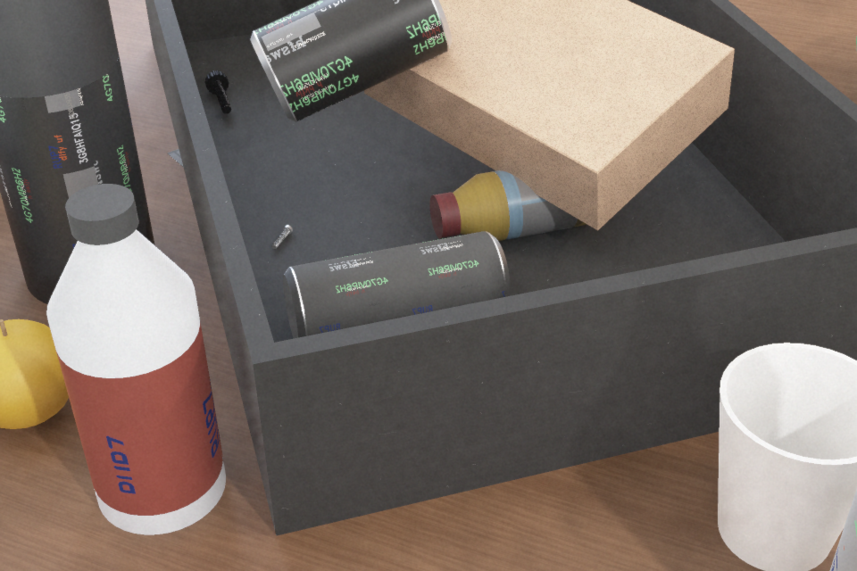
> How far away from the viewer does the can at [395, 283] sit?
685 mm
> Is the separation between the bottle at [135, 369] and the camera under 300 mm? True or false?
false
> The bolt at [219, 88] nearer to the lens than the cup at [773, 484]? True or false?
false
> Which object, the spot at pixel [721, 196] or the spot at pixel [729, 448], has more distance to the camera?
the spot at pixel [721, 196]
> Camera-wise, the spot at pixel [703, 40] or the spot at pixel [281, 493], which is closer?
the spot at pixel [281, 493]
